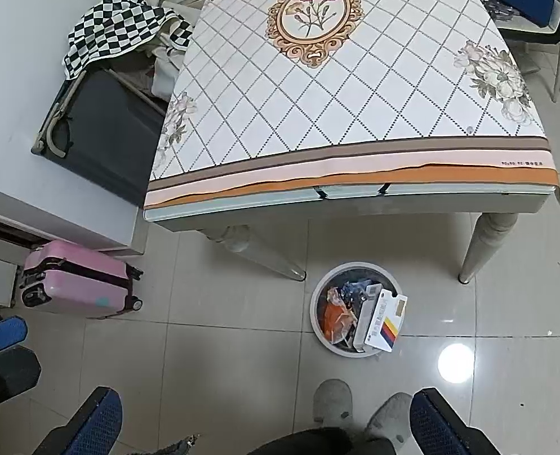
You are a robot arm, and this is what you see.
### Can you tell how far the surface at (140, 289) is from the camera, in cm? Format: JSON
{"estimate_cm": 145.8}

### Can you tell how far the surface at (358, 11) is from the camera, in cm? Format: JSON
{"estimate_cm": 60.7}

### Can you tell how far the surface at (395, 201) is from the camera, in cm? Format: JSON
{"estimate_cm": 47.1}

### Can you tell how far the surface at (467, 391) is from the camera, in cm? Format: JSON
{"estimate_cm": 87.8}

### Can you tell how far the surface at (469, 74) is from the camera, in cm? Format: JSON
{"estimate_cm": 46.7}

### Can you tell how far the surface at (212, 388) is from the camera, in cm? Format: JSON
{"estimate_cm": 116.3}

